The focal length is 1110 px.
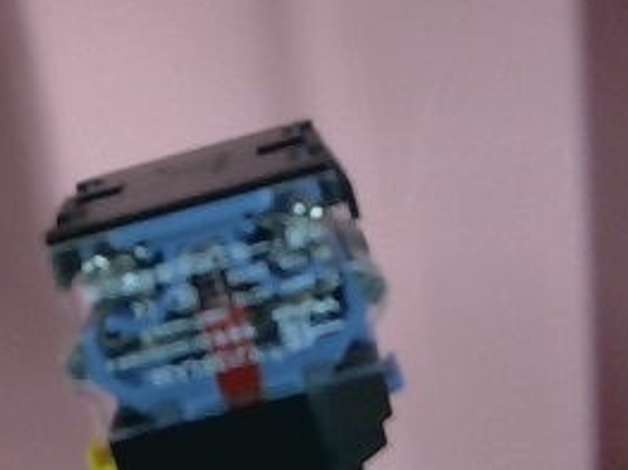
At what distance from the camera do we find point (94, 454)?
146 millimetres

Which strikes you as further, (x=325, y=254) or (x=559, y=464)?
(x=559, y=464)

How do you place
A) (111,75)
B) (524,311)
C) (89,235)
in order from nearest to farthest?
1. (89,235)
2. (111,75)
3. (524,311)

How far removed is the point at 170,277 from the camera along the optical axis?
0.391 ft

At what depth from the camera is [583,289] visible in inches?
8.66

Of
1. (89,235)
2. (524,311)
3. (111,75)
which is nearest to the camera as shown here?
(89,235)

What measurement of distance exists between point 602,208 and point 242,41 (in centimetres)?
7.6

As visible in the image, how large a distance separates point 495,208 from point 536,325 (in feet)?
0.086

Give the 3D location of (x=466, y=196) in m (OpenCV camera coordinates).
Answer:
(0.029, -0.007, 0.211)

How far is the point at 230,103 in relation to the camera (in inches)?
7.91

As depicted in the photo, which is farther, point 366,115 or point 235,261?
point 366,115

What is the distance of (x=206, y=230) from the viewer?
0.118m

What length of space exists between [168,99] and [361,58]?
0.117 ft

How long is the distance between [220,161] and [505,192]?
9.1 centimetres

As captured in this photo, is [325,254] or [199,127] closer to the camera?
[325,254]

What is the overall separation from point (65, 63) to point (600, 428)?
129mm

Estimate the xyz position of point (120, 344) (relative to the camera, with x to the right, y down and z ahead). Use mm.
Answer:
(-21, 12, 121)

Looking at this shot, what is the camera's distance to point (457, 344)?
221 mm

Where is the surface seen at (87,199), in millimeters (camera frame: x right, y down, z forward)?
(-27, -4, 131)

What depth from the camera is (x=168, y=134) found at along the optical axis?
0.661 feet

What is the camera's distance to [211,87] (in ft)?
0.654

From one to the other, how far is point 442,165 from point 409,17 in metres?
0.028

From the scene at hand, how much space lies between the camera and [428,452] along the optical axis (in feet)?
0.751
